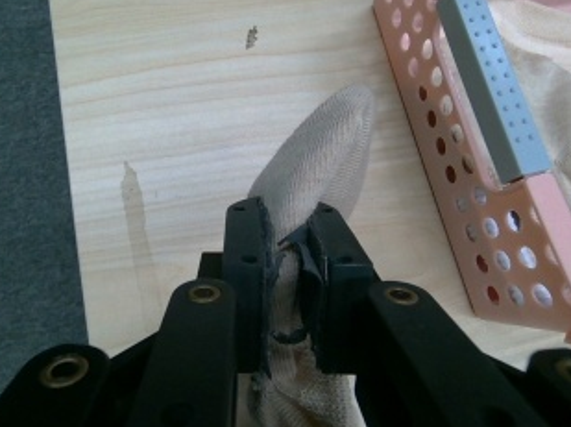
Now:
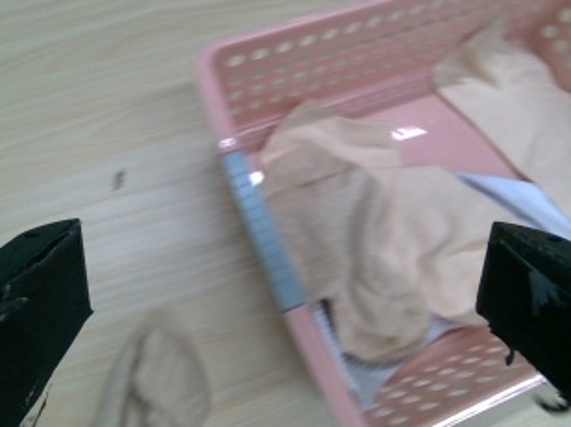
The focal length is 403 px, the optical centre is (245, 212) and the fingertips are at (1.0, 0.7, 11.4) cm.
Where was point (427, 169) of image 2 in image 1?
out of view
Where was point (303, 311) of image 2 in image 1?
[550, 178]
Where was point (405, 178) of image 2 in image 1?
out of view
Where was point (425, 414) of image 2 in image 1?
out of view
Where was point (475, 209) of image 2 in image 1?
out of view
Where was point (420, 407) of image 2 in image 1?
out of view
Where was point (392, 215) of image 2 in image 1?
out of view
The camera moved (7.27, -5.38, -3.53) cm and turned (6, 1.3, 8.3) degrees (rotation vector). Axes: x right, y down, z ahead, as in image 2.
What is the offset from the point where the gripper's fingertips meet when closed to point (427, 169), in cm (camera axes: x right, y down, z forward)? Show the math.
Match in image 1: out of view, so can't triangulate
Depth ≈ 26.8 cm
Right of the camera = (x − centre x) × depth / focal length = (427 − 245) × 26.8 / 403 = 12.1 cm
Down from the camera = (y − centre y) × depth / focal length = (169 − 212) × 26.8 / 403 = -2.9 cm
From the fingertips = (right, down, depth) − fingertips = (12.1, -2.9, 26.8) − (1.0, 0.7, 11.4) = (11.1, -3.6, 15.4) cm
Would the fingertips close on that exact spot? no
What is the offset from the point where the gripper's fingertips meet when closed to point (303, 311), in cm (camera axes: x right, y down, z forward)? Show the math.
Match in image 1: (550, 178)
Lens distortion: small
Without the rotation = (550, 178) rotated by (-6, -1.3, -8.3) degrees = (528, 178)
Parallax in x = 528 − 303 = 225 px
Pixels from centre = 528 − 245 = 283 px
Depth = (focal length × move right − pixels from centre × move ahead) / parallax = (403 × 7.27 − 283 × (-3.53)) / 225 = (2929.81 − (-998.99)) / 225 = 3928.8 / 225 = 17.5 cm
Right of the camera = (x − centre x) × depth / focal length = (303 − 245) × 17.5 / 403 = 2.5 cm
Down from the camera = (y − centre y) × depth / focal length = (311 − 212) × 17.5 / 403 = 4.3 cm
From the fingertips = (right, down, depth) − fingertips = (2.5, 4.3, 17.5) − (1.0, 0.7, 11.4) = (1.5, 3.6, 6.1) cm
Would the fingertips close on that exact spot? no
